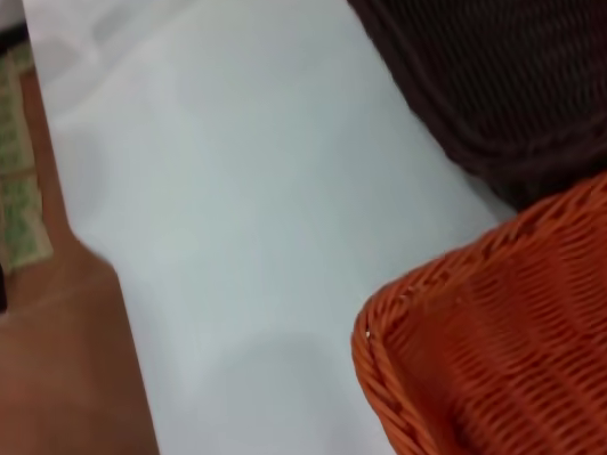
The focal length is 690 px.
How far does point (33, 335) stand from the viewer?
4.217 ft

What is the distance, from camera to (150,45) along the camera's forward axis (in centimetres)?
57.1

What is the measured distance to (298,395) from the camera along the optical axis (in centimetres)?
38.2

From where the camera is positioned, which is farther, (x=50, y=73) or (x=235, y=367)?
(x=50, y=73)

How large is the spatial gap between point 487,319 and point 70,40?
1.455ft

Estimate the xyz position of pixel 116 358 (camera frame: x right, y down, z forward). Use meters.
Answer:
(-0.327, 0.230, 1.213)

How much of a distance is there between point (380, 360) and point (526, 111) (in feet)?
0.798

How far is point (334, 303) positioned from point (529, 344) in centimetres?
11.5

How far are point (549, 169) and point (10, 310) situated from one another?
122.6 centimetres

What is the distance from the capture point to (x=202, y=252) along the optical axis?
44.8 cm

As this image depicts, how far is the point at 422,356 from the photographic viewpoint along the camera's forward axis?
31.5 cm

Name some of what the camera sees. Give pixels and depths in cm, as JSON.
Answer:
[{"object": "orange basket", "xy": [527, 365], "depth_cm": 34.3}, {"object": "brown basket", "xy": [527, 68], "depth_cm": 46.6}]

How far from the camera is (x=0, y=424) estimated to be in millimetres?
1195

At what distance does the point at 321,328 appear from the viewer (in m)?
0.400

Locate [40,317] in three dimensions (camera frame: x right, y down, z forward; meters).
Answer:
(-0.494, 0.170, 1.307)

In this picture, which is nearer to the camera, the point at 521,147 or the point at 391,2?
the point at 521,147

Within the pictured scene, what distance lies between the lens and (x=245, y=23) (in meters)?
0.560
